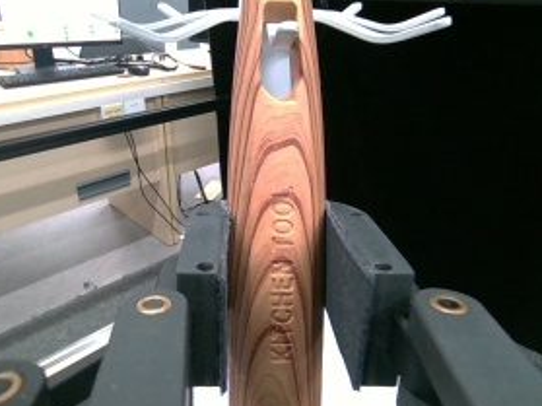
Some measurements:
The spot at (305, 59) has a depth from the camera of 0.3 feet.
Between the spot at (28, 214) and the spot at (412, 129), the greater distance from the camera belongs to the spot at (28, 214).
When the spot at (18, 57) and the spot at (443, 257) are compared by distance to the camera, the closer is the spot at (443, 257).
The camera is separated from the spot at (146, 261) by 5.8 feet.
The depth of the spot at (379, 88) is 3.8 feet.
